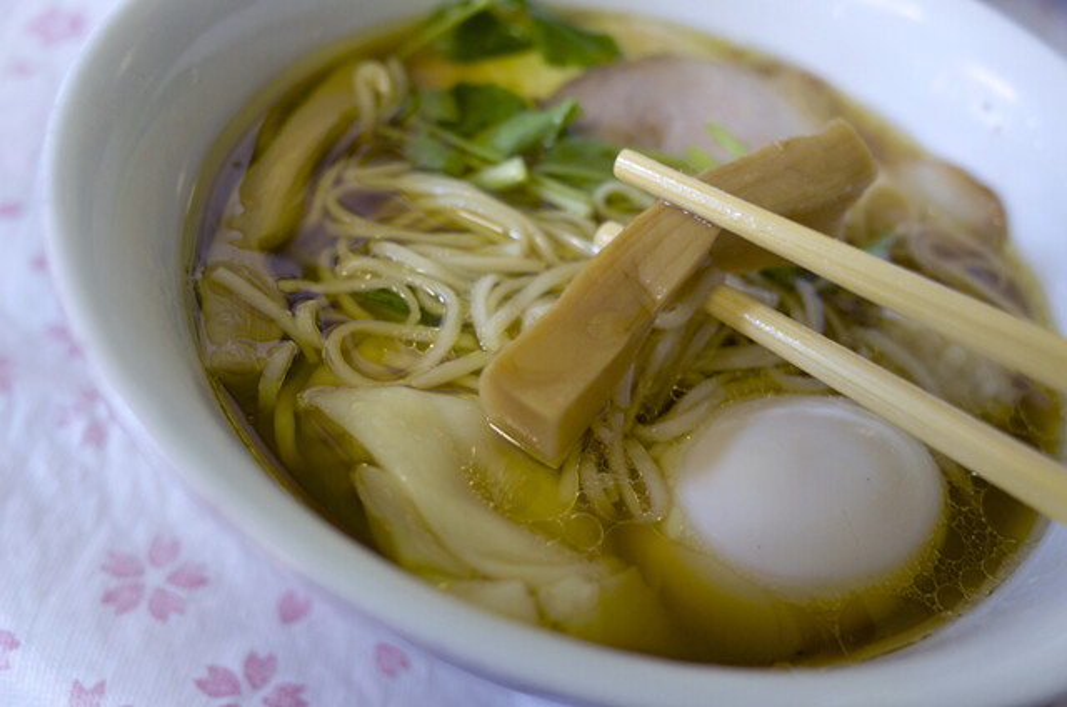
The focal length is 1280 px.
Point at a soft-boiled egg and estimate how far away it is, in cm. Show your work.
Position in the image: (809, 496)
Edges: (676, 476), (942, 509)
Size in the image = sqrt((942 - 676)**2 + (509 - 476)**2) = 268 px
Real size ~ 5.0 cm
Distance = focal length * real size / size in the image = 1280 * 5.0 / 268 = 23.9 cm
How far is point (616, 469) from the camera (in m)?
0.247
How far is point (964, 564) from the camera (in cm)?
24.6
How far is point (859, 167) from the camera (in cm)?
26.4
